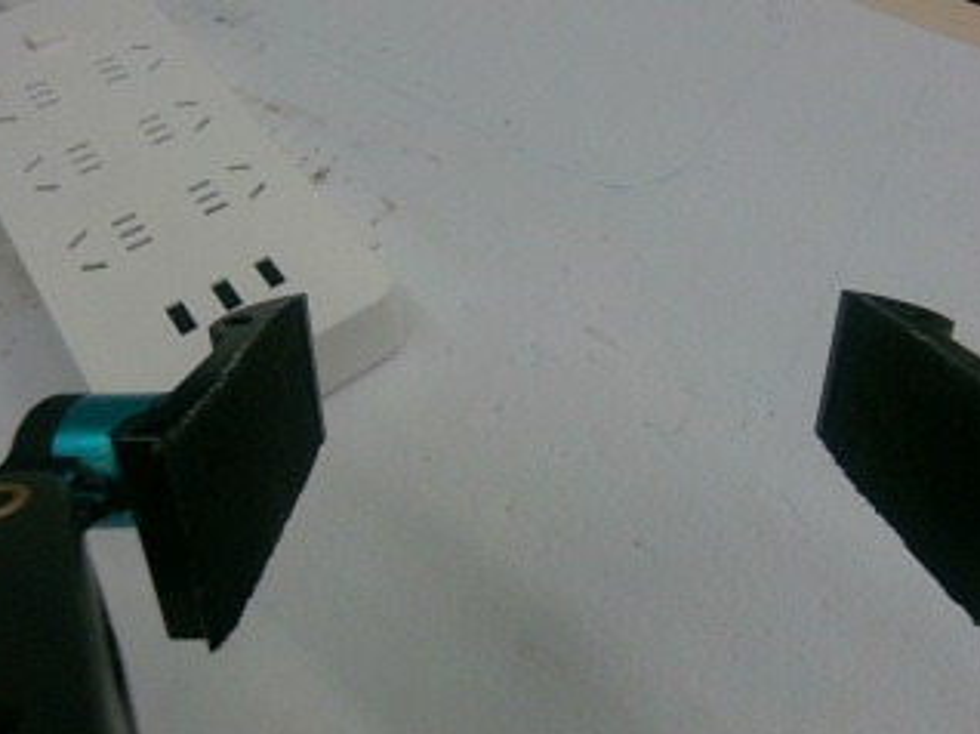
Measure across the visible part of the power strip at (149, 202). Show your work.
Physical size ~ 8.3 cm
Opposite edges: (29, 266), (266, 140)
Size in the image = sqrt((266 - 29)**2 + (266 - 140)**2) = 268 px
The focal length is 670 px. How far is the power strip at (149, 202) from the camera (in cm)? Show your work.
Depth = focal length * physical size / size in the image = 670 * 8.3 / 268 = 20.8 cm
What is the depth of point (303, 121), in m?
0.28
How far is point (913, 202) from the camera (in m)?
0.27
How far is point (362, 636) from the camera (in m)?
0.17
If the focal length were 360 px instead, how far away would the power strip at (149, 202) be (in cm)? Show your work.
Depth = focal length * physical size / size in the image = 360 * 8.3 / 268 = 11.1 cm
